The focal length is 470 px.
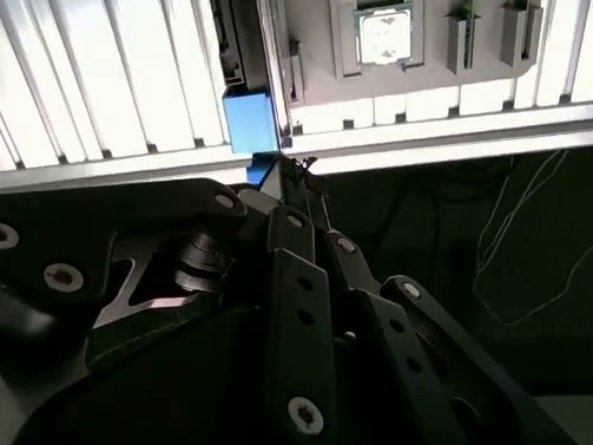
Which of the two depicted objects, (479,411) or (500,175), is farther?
(500,175)

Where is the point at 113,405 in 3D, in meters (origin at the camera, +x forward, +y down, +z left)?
(0.060, 0.024, 0.024)

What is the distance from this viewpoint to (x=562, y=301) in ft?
5.111

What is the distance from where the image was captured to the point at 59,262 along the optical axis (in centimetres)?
7.2

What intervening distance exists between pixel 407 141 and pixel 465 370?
294 millimetres

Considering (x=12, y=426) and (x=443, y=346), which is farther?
(x=443, y=346)

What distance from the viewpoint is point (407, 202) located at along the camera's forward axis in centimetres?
134.7

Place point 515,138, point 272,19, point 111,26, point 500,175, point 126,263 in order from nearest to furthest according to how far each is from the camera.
1. point 126,263
2. point 272,19
3. point 111,26
4. point 515,138
5. point 500,175

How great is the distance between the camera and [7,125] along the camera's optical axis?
36.3cm

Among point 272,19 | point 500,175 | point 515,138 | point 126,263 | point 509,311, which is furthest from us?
point 509,311

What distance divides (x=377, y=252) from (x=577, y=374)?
3.090ft

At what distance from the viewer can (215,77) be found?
0.346 metres

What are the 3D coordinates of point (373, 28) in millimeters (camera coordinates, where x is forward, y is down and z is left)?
(311, -127, -50)

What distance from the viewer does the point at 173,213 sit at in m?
0.099

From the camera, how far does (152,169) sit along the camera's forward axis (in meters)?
0.387

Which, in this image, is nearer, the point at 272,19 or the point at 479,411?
the point at 479,411

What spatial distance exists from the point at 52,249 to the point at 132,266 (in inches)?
0.91

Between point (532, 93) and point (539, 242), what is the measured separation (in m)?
1.221

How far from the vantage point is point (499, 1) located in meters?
0.313

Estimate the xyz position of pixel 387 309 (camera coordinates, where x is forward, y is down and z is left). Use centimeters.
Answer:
(10.1, 1.9, -1.9)

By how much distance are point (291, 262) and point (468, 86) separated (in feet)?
0.987

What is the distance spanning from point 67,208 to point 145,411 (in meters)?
0.041

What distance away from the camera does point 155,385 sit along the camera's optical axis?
66 mm
